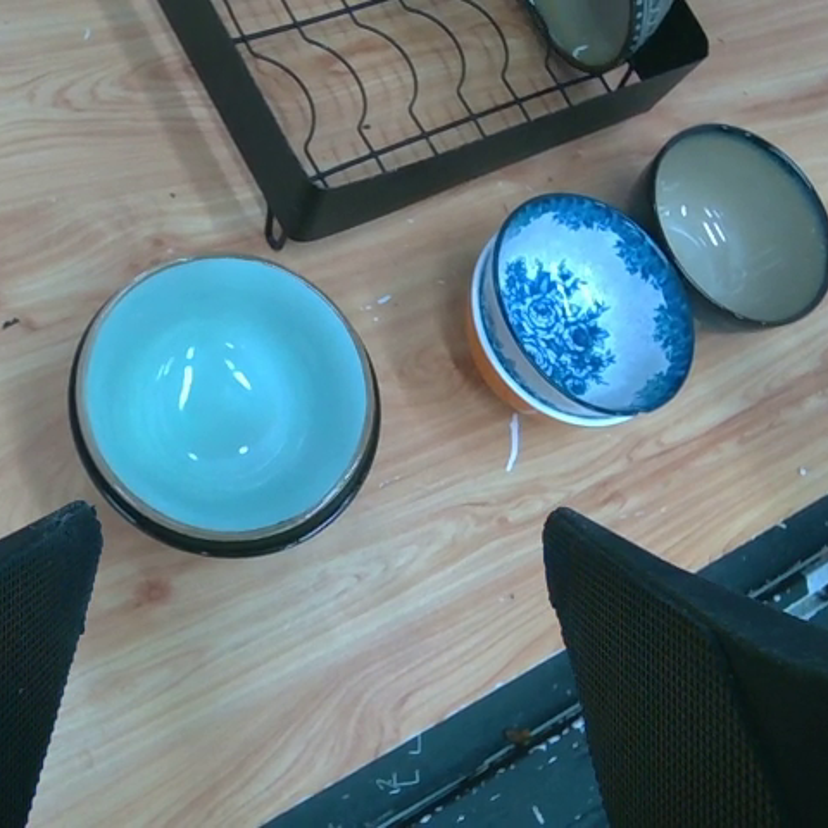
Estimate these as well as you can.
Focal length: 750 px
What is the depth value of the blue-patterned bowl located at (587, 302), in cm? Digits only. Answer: 41.2
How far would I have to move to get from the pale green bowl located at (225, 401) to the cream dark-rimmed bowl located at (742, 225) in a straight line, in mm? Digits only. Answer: 339
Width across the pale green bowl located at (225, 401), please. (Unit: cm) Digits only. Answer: 12.6
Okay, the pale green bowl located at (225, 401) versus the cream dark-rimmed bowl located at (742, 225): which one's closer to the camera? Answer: pale green bowl
